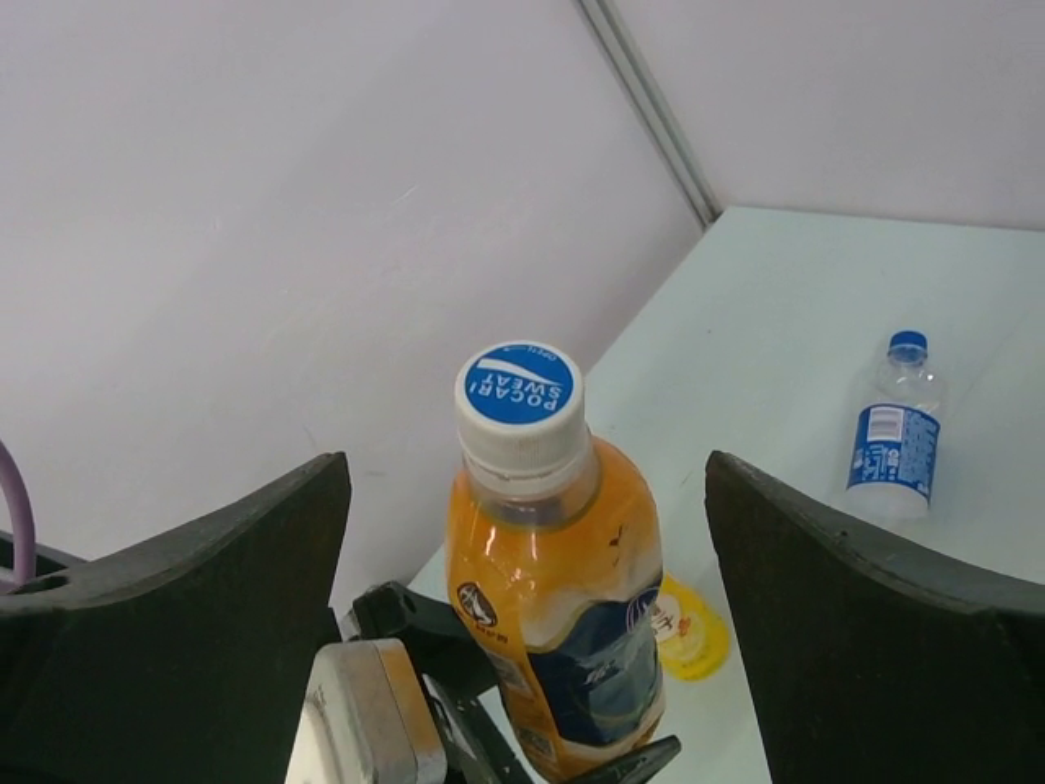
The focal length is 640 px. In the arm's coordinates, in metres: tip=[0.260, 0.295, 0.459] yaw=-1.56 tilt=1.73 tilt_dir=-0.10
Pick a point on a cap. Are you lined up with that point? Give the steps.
Cap: pixel (524, 436)
Spot straight below the gripper: (524, 467)
Error right in the picture ≈ 0.011 m
Error up in the picture ≈ -0.007 m, ignoring height (the point only appears above the landing spot because of the viewpoint)
Picture right, in the arm's axes = (cos(yaw), sin(yaw)) = (cos(-1.56), sin(-1.56)) = (0.011, -1.000)
Picture up, in the arm's axes = (-sin(yaw), cos(yaw)) = (1.000, 0.011)
Move = error right · picture right + error up · picture up = 0.011 · (0.011, -1.000) + (-0.007) · (1.000, 0.011) = (-0.007, -0.011) m
Target = tip + move = (0.260, 0.295) + (-0.007, -0.011) = (0.253, 0.284) m
Length of the move = √((-0.007)² + (-0.011)²) = 0.013 m
Lined up (within 0.02 m)? 0.013 < 0.02, so yes
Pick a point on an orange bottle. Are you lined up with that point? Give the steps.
Orange bottle: pixel (552, 534)
Spot straight below the gripper: (524, 467)
Error right in the picture ≈ -0.003 m
Error up in the picture ≈ -0.006 m
Picture right, in the arm's axes = (cos(yaw), sin(yaw)) = (cos(-1.56), sin(-1.56)) = (0.011, -1.000)
Picture up, in the arm's axes = (-sin(yaw), cos(yaw)) = (1.000, 0.011)
Move = error right · picture right + error up · picture up = -0.003 · (0.011, -1.000) + (-0.006) · (1.000, 0.011) = (-0.006, 0.003) m
Target = tip + move = (0.260, 0.295) + (-0.006, 0.003) = (0.254, 0.298) m
Length of the move = √((-0.006)² + 0.003²) = 0.007 m
Lined up (within 0.02 m)? 0.007 < 0.02, so yes
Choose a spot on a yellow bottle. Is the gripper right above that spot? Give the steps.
Yellow bottle: pixel (691, 632)
Spot straight below the gripper: (524, 467)
Error right in the picture ≈ -0.094 m, ignoring height (the point only appears right of the landing spot because of the viewpoint)
Error up in the picture ≈ 0.161 m, ignoring height (the point only appears below the landing spot because of the viewpoint)
Picture right, in the arm's axes = (cos(yaw), sin(yaw)) = (cos(-1.56), sin(-1.56)) = (0.011, -1.000)
Picture up, in the arm's axes = (-sin(yaw), cos(yaw)) = (1.000, 0.011)
Move = error right · picture right + error up · picture up = -0.094 · (0.011, -1.000) + 0.161 · (1.000, 0.011) = (0.160, 0.096) m
Target = tip + move = (0.260, 0.295) + (0.160, 0.096) = (0.420, 0.391) m
Length of the move = √(0.160² + 0.096²) = 0.187 m
Lined up (within 0.02 m)? 0.187 ≥ 0.02, so no
